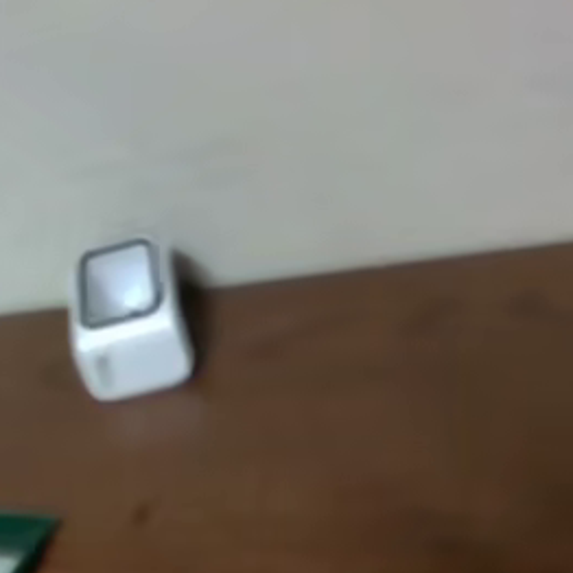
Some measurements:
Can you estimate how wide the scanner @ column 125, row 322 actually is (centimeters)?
9.3 centimeters
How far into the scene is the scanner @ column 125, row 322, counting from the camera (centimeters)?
57.4 centimeters
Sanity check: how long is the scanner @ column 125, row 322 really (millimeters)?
134 millimeters
